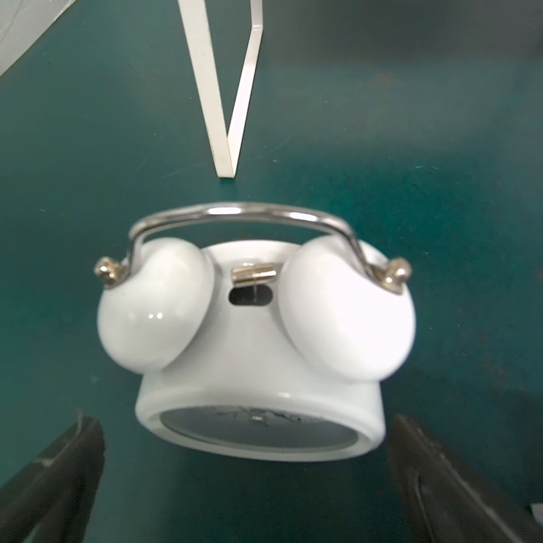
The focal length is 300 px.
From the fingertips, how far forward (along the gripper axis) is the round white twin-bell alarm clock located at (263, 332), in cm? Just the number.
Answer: 0.7
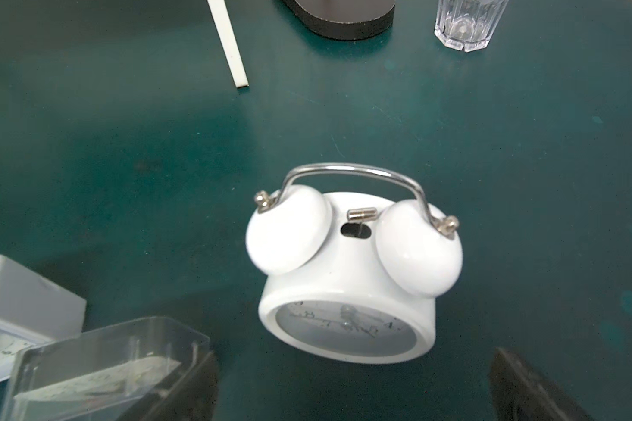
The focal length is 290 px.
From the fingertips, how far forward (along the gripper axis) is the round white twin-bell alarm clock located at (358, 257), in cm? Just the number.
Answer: 2.5
